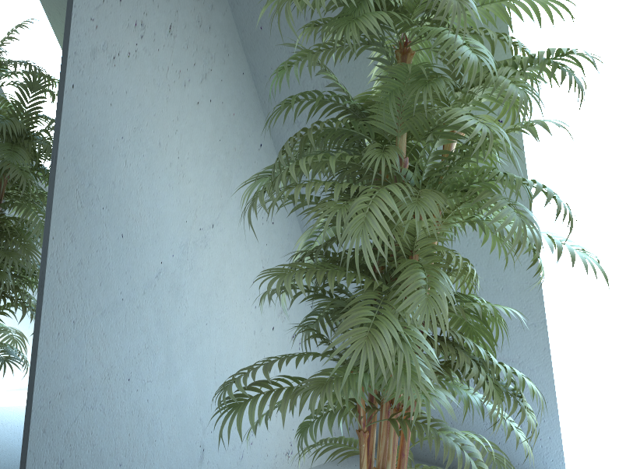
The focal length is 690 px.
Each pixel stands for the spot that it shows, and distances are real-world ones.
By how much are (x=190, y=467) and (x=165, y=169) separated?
1.19 m

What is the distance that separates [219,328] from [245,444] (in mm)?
575

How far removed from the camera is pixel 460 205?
182cm

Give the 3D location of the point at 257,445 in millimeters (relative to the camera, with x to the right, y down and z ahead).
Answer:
(-252, 954, 3113)

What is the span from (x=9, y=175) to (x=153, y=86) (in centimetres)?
65

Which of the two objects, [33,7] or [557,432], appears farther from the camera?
[557,432]

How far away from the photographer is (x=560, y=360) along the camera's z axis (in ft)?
10.0

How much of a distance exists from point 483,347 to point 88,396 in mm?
1321

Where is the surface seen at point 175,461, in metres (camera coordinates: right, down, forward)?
(-0.54, 0.89, 2.69)

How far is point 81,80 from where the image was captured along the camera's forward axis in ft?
7.35

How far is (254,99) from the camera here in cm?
296

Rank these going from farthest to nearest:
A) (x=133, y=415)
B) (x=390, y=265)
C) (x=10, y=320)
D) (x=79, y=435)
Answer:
(x=133, y=415) → (x=79, y=435) → (x=10, y=320) → (x=390, y=265)

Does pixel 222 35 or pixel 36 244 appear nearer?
pixel 36 244

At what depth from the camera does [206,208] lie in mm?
2755

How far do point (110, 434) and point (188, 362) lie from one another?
423 mm

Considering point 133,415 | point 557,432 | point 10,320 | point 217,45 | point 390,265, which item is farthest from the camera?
point 557,432

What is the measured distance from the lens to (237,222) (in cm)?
291

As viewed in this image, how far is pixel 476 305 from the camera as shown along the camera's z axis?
5.89 feet

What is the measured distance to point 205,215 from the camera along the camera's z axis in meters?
2.75

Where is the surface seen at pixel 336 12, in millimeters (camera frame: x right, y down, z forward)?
(88, -820, 2559)

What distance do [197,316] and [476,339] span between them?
47.4 inches

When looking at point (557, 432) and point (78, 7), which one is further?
point (557, 432)

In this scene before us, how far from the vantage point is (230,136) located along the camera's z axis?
2844 mm
